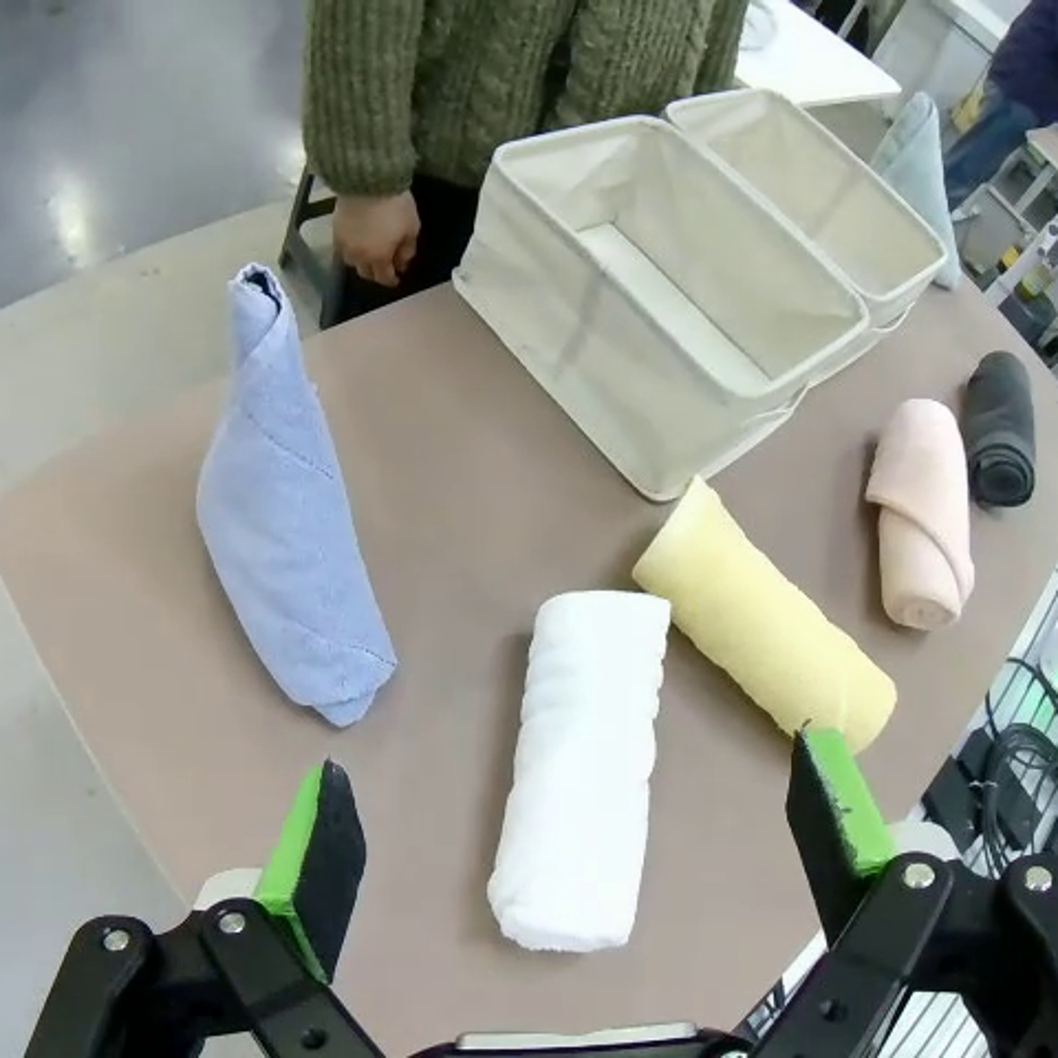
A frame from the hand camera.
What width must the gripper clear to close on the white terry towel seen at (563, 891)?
8.0 centimetres.
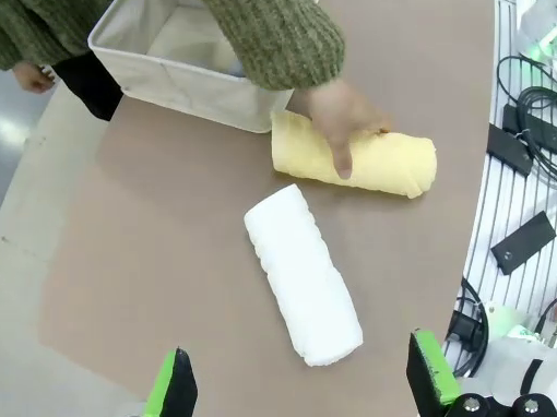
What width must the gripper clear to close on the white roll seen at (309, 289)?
8.1 centimetres.
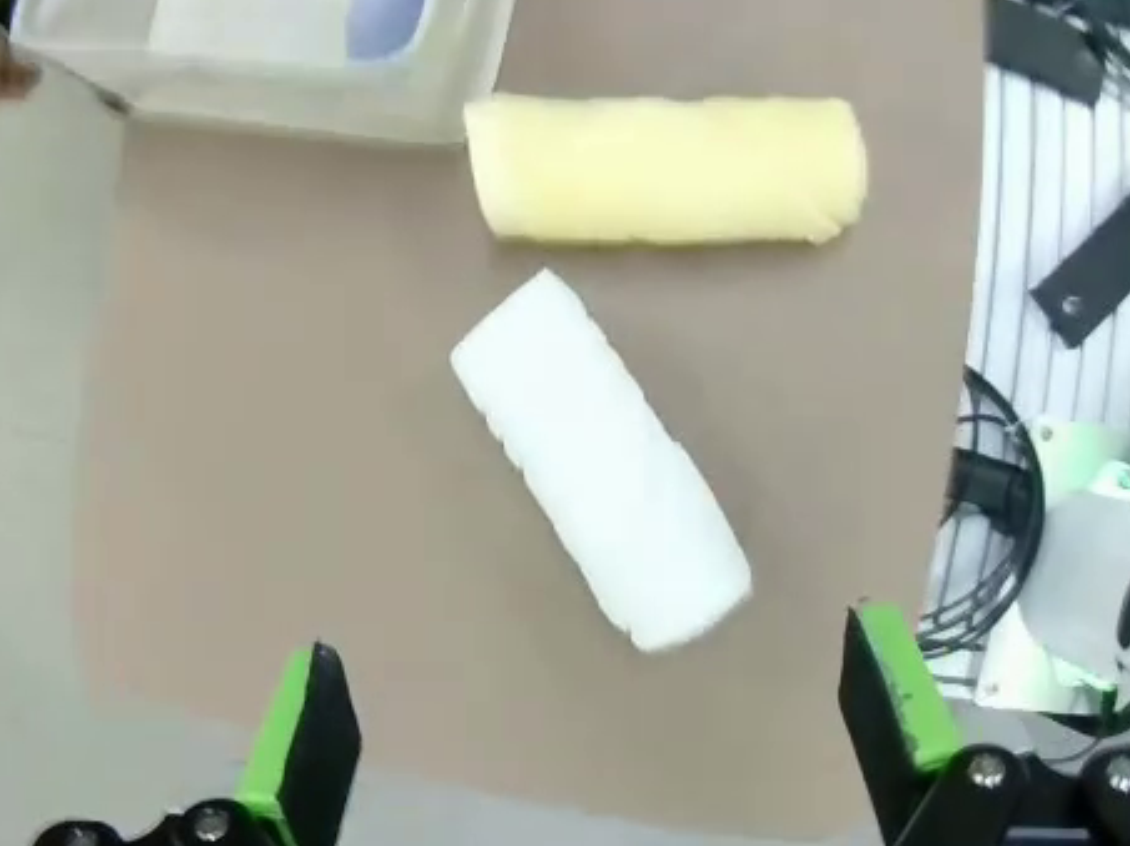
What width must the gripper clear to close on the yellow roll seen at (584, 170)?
8.2 centimetres.
